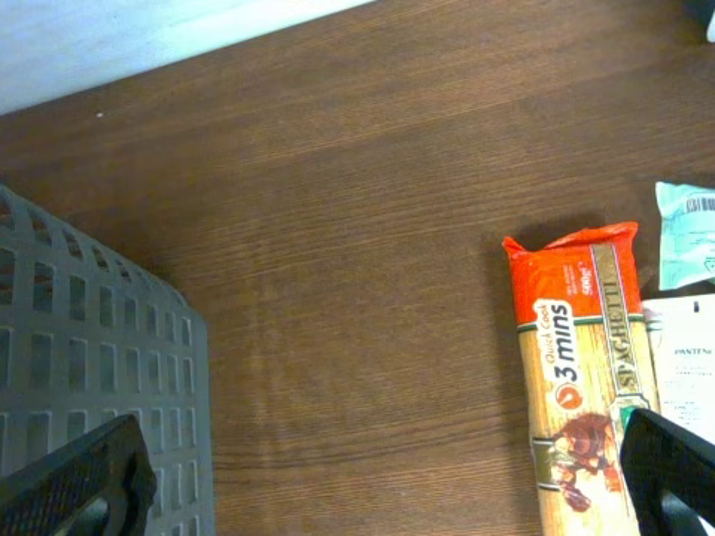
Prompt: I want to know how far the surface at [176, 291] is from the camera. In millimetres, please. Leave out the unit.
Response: 404

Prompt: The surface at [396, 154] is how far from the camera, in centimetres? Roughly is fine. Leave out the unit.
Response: 43

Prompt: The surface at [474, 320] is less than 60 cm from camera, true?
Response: Yes

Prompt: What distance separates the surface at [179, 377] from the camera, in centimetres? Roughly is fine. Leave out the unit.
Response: 36

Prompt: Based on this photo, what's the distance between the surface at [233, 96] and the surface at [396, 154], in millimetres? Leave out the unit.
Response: 185

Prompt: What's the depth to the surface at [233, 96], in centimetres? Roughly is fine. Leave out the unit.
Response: 49

